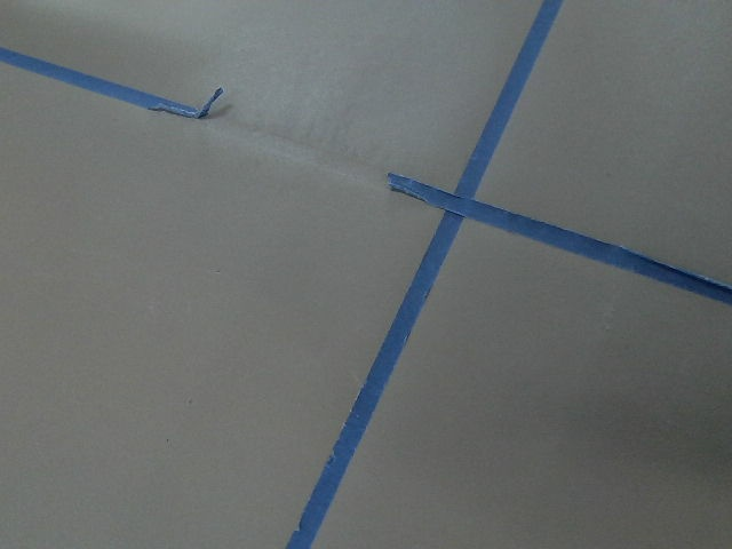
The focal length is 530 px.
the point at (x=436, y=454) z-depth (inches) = 9.1
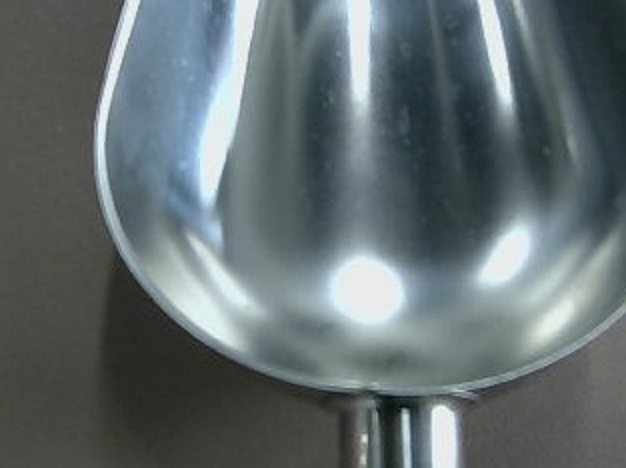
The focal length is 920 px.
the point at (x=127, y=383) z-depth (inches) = 7.5
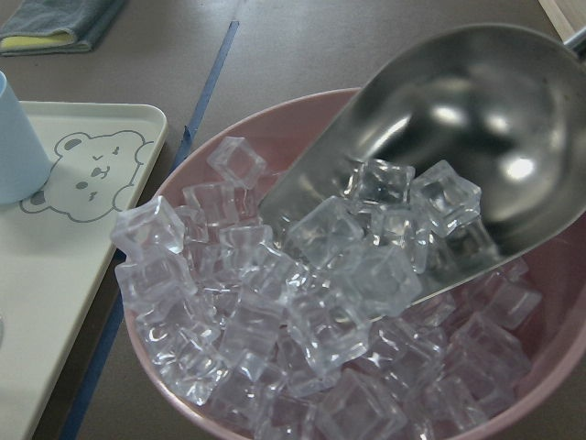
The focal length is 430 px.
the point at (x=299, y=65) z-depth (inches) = 17.1
